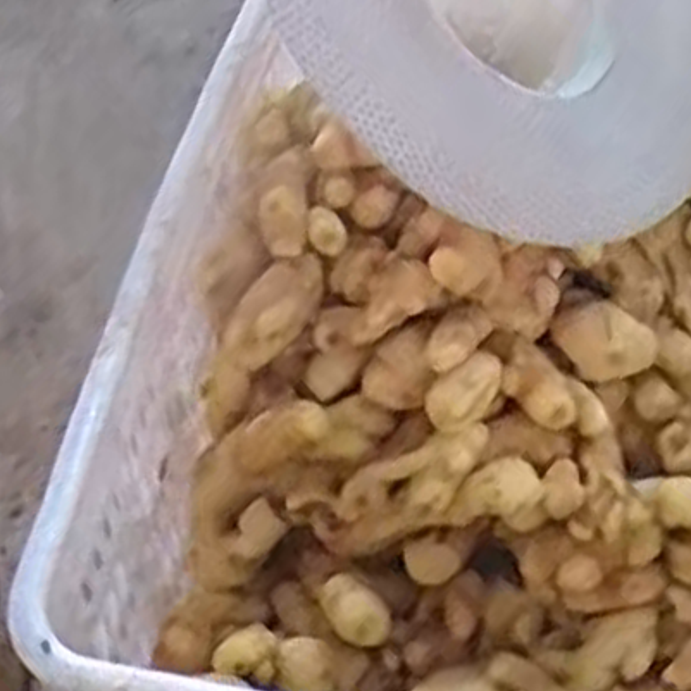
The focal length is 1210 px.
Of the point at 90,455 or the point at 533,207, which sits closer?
the point at 90,455

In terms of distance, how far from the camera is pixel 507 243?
26.87 inches

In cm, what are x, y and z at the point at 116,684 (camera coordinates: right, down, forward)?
(-9.0, 13.2, 47.2)

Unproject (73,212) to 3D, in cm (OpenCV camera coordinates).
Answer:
(-25.1, -12.2, 110.1)

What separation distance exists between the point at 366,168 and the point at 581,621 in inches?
11.35

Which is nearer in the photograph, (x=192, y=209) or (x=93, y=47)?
(x=192, y=209)

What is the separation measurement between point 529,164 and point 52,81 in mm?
700

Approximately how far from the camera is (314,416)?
0.660 meters

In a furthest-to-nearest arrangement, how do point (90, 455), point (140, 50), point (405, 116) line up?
point (140, 50) > point (405, 116) > point (90, 455)

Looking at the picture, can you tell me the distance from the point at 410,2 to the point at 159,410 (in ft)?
0.827

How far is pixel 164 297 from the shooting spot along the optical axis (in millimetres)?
636

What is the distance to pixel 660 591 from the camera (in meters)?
0.672

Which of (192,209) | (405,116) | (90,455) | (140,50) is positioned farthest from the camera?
(140,50)

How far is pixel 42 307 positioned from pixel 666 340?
1.719ft

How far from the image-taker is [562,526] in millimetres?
666

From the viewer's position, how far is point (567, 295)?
722mm

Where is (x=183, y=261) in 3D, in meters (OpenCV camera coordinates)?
(-0.089, -0.046, 0.659)

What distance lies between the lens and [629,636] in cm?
67.1

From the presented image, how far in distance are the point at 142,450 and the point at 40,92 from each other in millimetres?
651

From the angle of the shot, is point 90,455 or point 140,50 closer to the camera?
point 90,455

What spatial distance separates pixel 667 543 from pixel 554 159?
0.714 feet

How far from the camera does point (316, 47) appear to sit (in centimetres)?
58.2

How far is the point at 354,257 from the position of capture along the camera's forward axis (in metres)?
0.690
